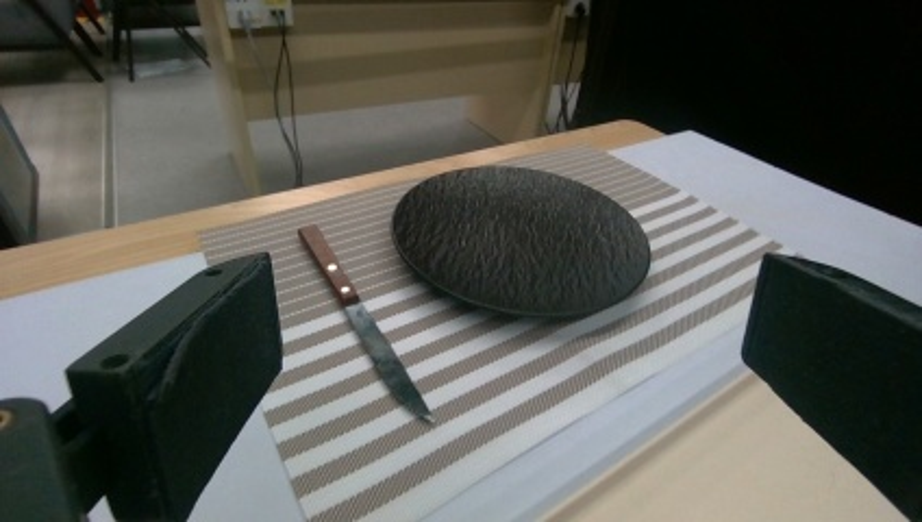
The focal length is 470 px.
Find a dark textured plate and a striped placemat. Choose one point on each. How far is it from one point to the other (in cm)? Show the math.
Dark textured plate: pixel (514, 235), depth ≈ 40.1 cm
Striped placemat: pixel (514, 375), depth ≈ 29.3 cm
Offset in the image plane ≈ 9.3 cm
Depth offset = 40.1 - 29.3 = 10.8 cm
Straight-line distance = √(offset in the image plane² + depth offset²) = √(9.3² + 10.8²) = 14.3 cm
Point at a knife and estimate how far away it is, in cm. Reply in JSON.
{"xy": [388, 366], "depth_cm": 28.7}
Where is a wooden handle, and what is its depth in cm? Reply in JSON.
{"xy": [312, 235], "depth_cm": 37.7}
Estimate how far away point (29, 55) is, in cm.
278.6
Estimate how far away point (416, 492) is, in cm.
23.1
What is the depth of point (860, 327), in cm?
7.0
